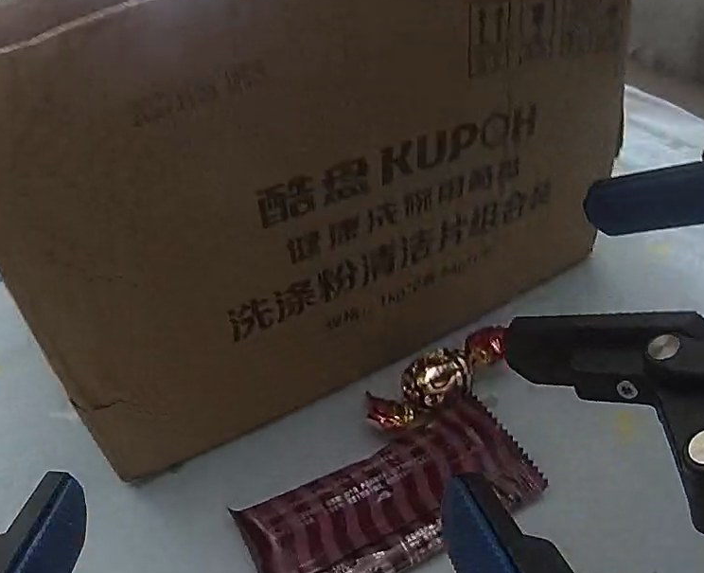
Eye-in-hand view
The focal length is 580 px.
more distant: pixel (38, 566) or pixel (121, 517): pixel (121, 517)
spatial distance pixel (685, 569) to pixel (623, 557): 23 mm
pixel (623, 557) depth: 153 mm
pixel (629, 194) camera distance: 161 mm
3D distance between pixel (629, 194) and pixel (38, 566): 176 mm
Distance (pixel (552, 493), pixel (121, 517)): 143 mm
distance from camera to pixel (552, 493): 173 mm
